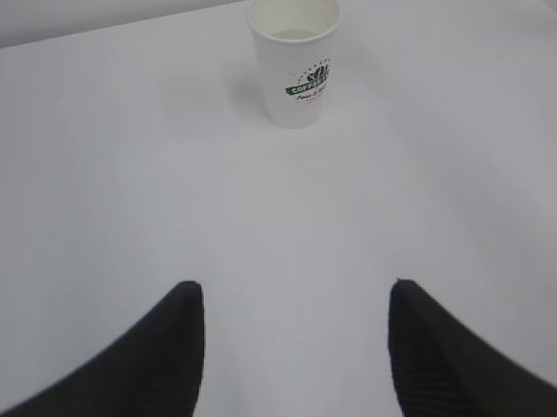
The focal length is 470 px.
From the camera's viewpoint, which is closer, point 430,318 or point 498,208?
point 430,318

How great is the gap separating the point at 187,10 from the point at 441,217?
44.8cm

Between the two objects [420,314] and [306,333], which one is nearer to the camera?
[420,314]

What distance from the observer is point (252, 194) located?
1.423ft

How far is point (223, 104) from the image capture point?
506mm

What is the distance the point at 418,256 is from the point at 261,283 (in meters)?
0.13

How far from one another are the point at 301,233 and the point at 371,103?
181 mm

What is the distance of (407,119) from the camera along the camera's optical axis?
0.48 meters

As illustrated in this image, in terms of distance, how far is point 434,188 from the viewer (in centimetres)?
43.0

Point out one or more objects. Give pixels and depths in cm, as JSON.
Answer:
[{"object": "tabletop", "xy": [96, 168], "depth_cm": 45.8}, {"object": "paper cup", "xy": [294, 53], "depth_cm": 39.9}]

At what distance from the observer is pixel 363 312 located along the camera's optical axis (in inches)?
14.26

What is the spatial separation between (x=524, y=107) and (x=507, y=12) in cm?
17.5

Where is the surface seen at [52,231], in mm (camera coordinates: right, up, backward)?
(-195, -19, -417)

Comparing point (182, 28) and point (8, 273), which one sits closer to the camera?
point (8, 273)

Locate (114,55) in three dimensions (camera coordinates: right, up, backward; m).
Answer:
(-0.193, 0.181, -0.560)

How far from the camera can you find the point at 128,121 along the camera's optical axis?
0.49 metres

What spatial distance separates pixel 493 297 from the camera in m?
0.37

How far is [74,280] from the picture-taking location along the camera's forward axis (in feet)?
1.27
